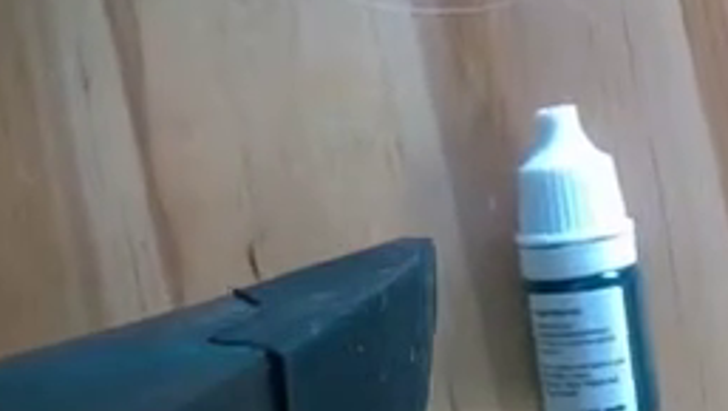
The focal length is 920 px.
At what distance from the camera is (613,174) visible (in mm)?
136

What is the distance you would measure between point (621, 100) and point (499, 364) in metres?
0.047

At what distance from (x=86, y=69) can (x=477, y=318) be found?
72mm

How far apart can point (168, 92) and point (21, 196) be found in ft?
0.089

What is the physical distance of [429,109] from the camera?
0.477 feet

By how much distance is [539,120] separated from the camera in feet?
0.462

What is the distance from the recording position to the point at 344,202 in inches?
5.80

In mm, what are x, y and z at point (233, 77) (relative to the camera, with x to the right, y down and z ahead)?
(-20, -20, 147)

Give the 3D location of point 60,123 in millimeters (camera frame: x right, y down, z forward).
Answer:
(-46, -13, 149)

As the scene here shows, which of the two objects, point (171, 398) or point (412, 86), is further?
point (412, 86)

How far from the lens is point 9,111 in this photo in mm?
149

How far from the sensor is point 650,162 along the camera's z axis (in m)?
0.144

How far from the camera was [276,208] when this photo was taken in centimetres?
14.8

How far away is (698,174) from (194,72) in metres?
0.082

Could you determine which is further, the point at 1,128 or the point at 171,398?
the point at 1,128

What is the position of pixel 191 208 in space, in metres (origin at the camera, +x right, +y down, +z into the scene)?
(-0.026, 0.000, 0.149)

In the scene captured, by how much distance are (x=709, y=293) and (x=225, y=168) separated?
80 mm

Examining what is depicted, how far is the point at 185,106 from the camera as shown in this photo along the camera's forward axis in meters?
0.148

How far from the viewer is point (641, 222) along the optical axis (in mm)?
145

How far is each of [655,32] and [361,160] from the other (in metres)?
0.052
